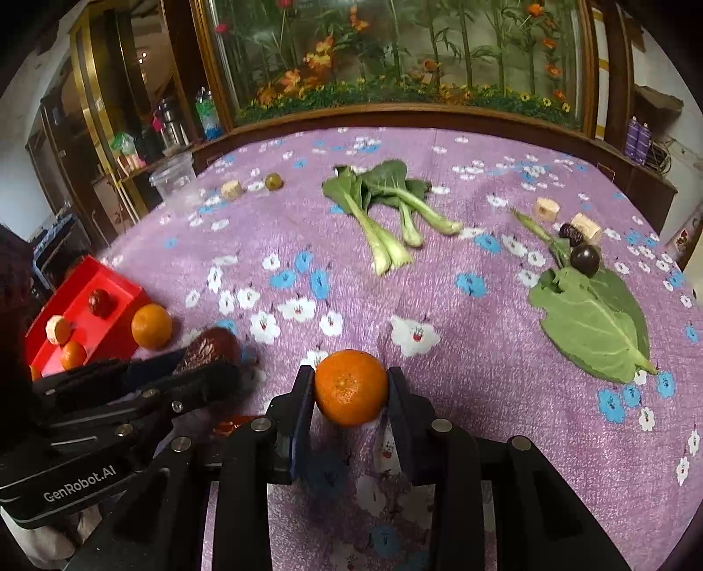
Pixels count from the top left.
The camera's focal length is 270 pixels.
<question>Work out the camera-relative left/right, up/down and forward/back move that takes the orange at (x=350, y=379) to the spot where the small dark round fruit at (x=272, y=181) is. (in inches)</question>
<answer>4.0 in to the left; 7.6 in up; 8.8 in forward</answer>
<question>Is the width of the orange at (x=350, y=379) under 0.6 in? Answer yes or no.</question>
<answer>no</answer>
